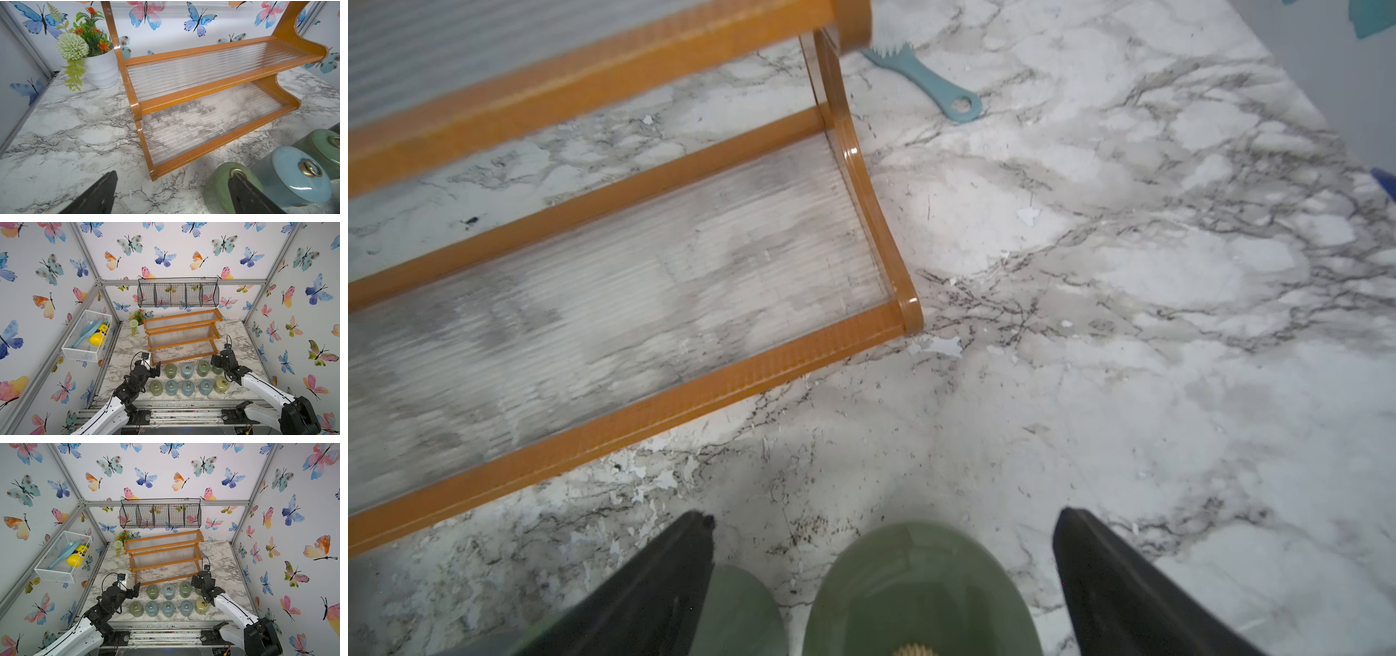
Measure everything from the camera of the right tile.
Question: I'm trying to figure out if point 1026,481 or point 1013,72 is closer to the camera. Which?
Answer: Point 1026,481

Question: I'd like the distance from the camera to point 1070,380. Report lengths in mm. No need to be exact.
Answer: Approx. 208 millimeters

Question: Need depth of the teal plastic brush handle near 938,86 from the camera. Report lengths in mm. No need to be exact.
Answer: Approx. 302 millimeters

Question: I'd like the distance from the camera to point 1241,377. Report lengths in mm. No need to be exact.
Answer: Approx. 199 millimeters

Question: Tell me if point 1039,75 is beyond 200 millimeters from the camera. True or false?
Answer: True

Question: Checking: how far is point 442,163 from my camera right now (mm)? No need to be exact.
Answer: Approx. 99 millimeters

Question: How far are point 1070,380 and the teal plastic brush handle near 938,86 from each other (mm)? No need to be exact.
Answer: Approx. 241 millimeters

